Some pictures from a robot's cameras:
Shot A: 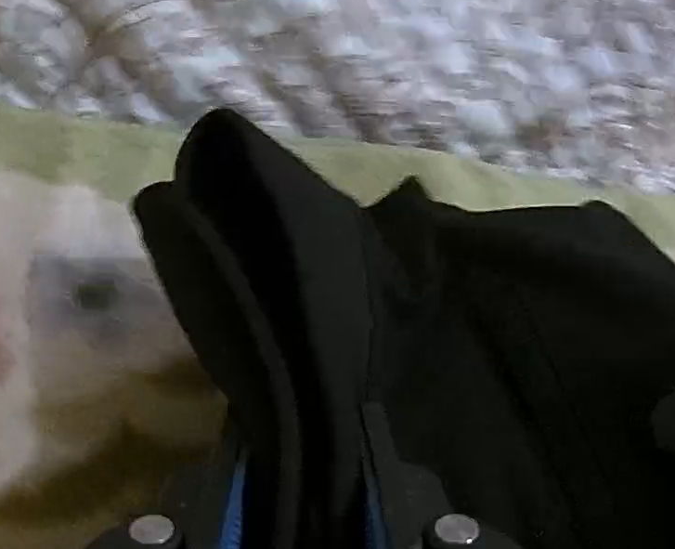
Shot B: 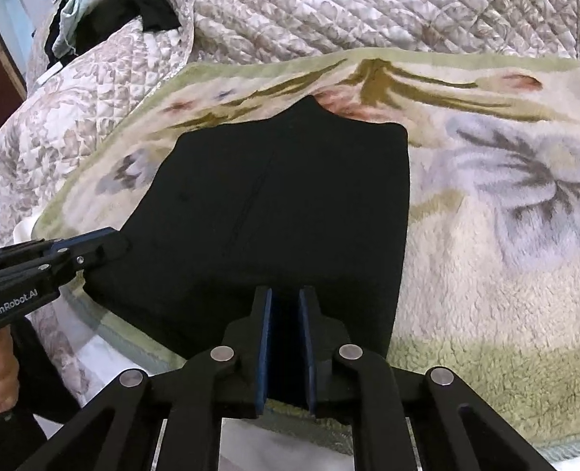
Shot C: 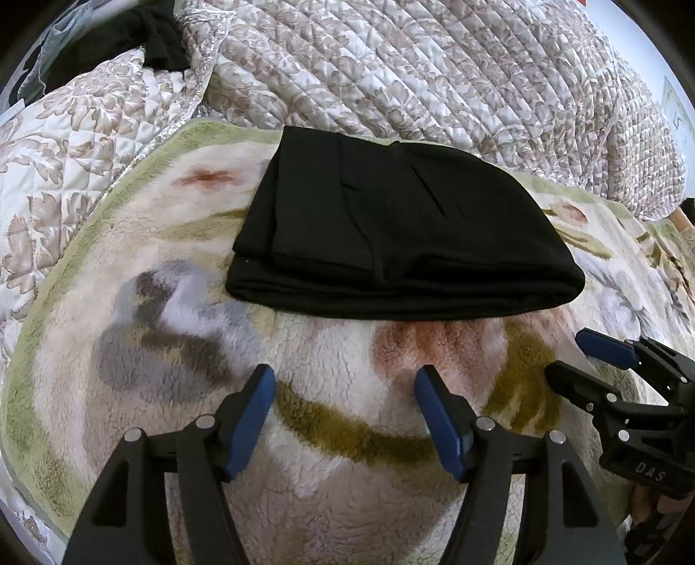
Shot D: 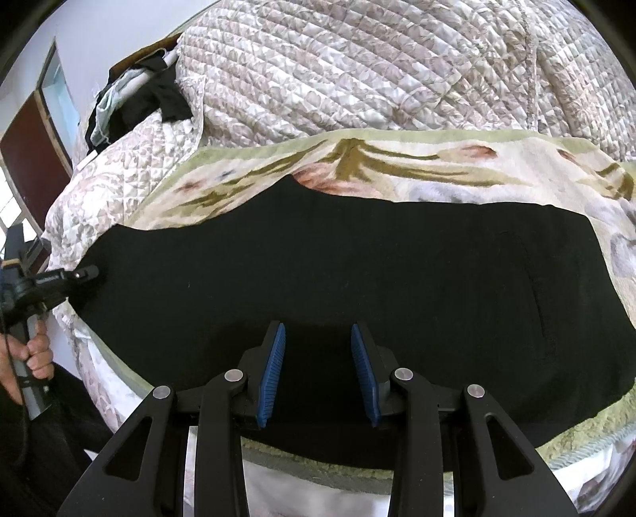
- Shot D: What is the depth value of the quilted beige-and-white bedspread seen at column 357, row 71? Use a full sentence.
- The distance between the lens and the quilted beige-and-white bedspread seen at column 357, row 71 is 35.7 centimeters.
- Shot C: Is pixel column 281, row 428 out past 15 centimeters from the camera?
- No.
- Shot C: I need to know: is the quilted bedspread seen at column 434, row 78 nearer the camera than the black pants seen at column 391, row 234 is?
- No.
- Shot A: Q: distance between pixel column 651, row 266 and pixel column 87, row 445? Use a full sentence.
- Pixel column 87, row 445 lies at a distance from pixel column 651, row 266 of about 21.1 centimeters.
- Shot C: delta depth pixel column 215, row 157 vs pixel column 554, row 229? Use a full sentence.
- The depth of pixel column 215, row 157 exceeds that of pixel column 554, row 229 by 10.1 centimeters.
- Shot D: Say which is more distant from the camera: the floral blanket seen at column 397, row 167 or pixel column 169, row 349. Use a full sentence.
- Out of the floral blanket seen at column 397, row 167 and pixel column 169, row 349, the one further from the camera is the floral blanket seen at column 397, row 167.
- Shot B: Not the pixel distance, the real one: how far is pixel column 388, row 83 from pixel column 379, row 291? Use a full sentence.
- The Euclidean distance from pixel column 388, row 83 to pixel column 379, row 291 measures 27.7 centimeters.
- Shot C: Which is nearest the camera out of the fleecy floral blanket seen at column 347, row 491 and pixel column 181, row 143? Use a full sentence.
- In the depth comparison of the fleecy floral blanket seen at column 347, row 491 and pixel column 181, row 143, the closer one is the fleecy floral blanket seen at column 347, row 491.
